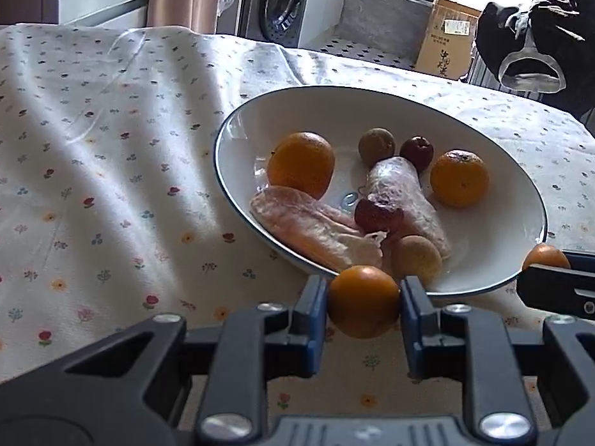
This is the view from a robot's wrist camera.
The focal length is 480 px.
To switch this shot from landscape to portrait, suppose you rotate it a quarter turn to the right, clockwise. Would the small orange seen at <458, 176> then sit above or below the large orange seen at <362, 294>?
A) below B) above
A) below
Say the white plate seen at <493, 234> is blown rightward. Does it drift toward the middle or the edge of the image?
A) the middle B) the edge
B) the edge
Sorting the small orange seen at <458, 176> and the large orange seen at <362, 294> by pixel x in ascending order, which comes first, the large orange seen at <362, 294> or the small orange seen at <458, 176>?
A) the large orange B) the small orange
A) the large orange
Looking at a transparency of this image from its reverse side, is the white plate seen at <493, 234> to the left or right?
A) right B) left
B) left
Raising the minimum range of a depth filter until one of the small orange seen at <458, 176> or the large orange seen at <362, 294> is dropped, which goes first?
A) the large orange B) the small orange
A) the large orange
